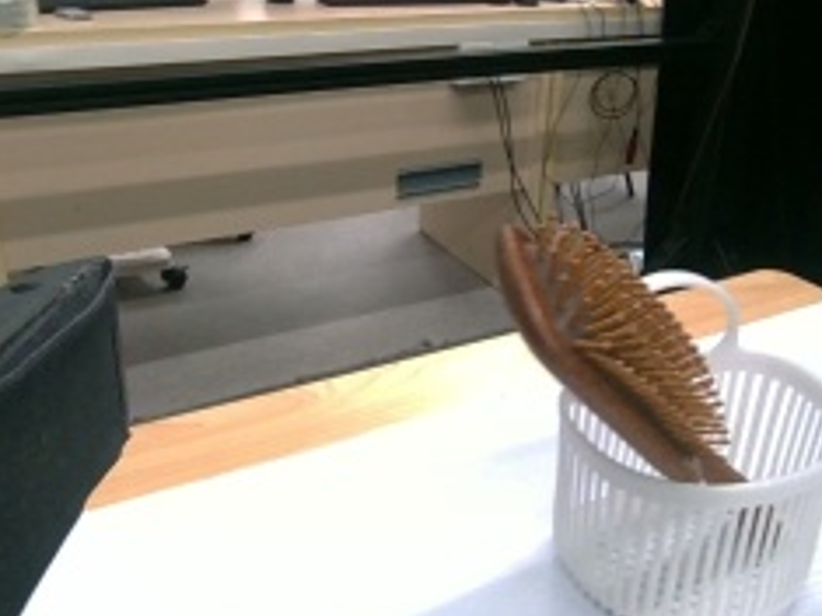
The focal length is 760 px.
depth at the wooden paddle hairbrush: 27 centimetres.
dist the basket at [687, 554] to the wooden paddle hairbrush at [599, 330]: 12 centimetres.
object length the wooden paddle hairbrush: 14 centimetres.
